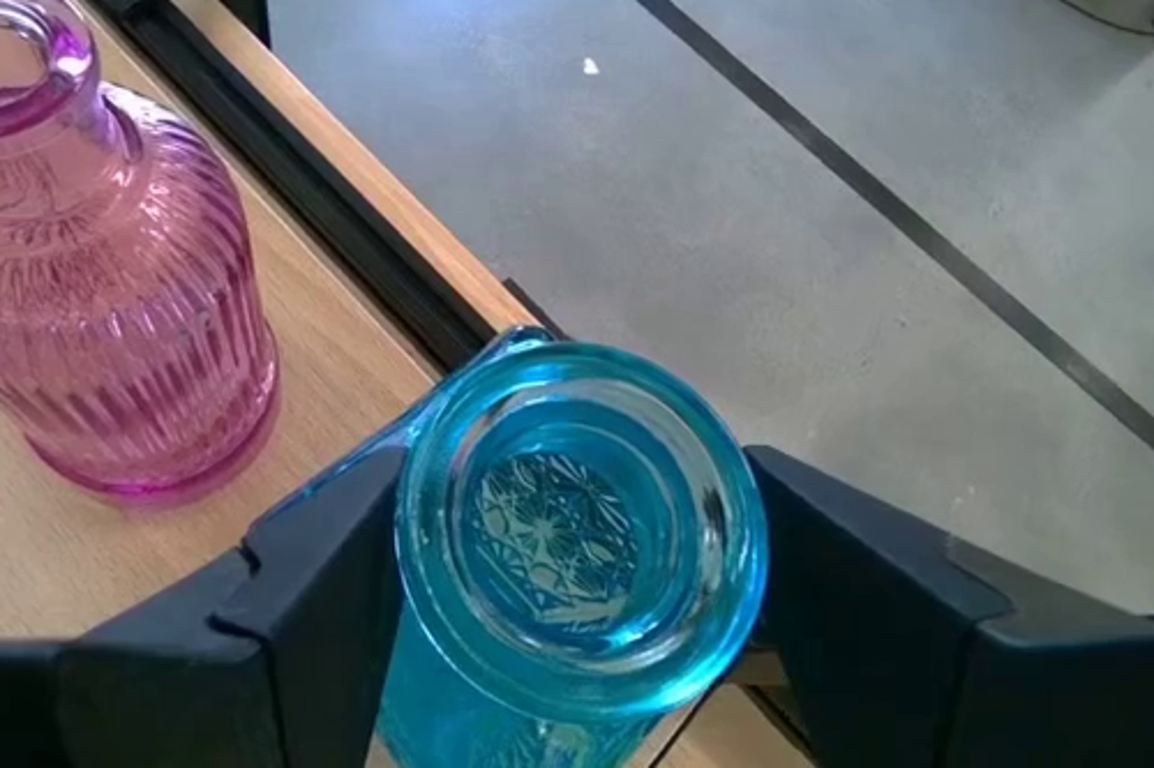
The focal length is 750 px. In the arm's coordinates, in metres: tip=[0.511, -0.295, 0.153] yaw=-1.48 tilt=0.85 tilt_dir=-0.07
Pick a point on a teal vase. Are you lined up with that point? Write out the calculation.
Teal vase: at (575, 524)
Spot straight below the gripper: (574, 481)
Offset right in the picture ≈ -0.004 m
Offset up in the picture ≈ -0.010 m
Picture right, in the arm's axes = (cos(yaw), sin(yaw)) = (cos(-1.48), sin(-1.48)) = (0.091, -0.996)
Picture up, in the arm's axes = (-sin(yaw), cos(yaw)) = (0.996, 0.091)
Move = offset right × picture right + offset up × picture up = -0.004 × (0.091, -0.996) + (-0.010) × (0.996, 0.091) = (-0.010, 0.003) m
New position = tip + move = (0.511, -0.295) + (-0.010, 0.003) = (0.501, -0.292) m
Distance to move = √((-0.010)² + 0.003²) = 0.010 m
Lined up (within 0.02 m)? 0.010 < 0.02, so yes
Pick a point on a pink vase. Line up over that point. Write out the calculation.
Pink vase: at (51, 261)
Spot straight below the gripper: (574, 481)
Offset right in the picture ≈ -0.081 m
Offset up in the picture ≈ 0.034 m
Picture right, in the arm's axes = (cos(yaw), sin(yaw)) = (cos(-1.48), sin(-1.48)) = (0.091, -0.996)
Picture up, in the arm's axes = (-sin(yaw), cos(yaw)) = (0.996, 0.091)
Move = offset right × picture right + offset up × picture up = -0.081 × (0.091, -0.996) + 0.034 × (0.996, 0.091) = (0.026, 0.084) m
New position = tip + move = (0.511, -0.295) + (0.026, 0.084) = (0.537, -0.211) m
Distance to move = √(0.026² + 0.084²) = 0.088 m
Lined up already (within 0.02 m)? 0.088 ≥ 0.02, so no
